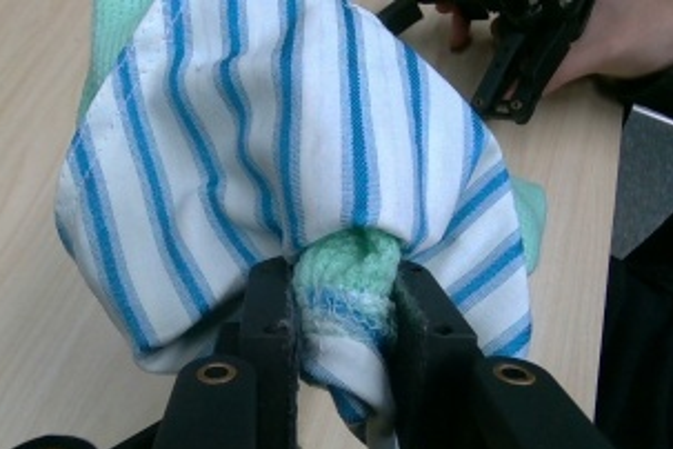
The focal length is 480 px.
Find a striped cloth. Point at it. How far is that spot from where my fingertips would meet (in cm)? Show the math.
Where the fingertips would meet: at (334, 298), depth ~ 11.4 cm
Striped cloth: at (274, 132), depth ~ 9.4 cm
Ahead = object depth - fingertip depth = 9.4 - 11.4 = -2.0 cm
Right of the fingertips ~ -1.3 cm
Down from the fingertips ~ -3.4 cm
Total distance = sqrt(ahead**2 + right**2 + down**2) = sqrt((-2.0)**2 + (-1.3)**2 + (-3.4)**2) = 4.2 cm
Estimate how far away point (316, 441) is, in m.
0.256
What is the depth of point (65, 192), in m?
0.099
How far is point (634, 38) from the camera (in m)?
0.304
